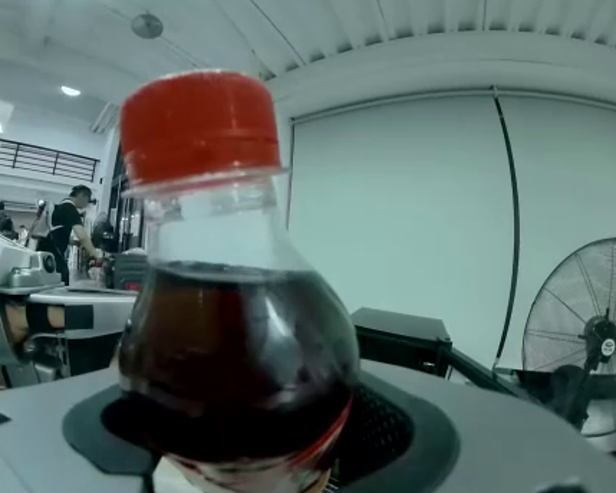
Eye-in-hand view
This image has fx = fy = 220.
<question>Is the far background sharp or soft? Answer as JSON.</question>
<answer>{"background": "soft"}</answer>
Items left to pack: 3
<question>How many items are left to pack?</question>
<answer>3 items</answer>
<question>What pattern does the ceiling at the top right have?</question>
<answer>Parallel ridges</answer>
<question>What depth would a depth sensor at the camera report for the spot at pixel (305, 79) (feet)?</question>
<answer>Approximately 5.3 ft.</answer>
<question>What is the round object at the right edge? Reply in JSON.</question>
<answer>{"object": "fan"}</answer>
